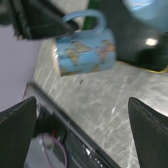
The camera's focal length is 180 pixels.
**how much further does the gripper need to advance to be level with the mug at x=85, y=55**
Roughly 15.9cm

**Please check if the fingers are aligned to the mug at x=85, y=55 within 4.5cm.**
No

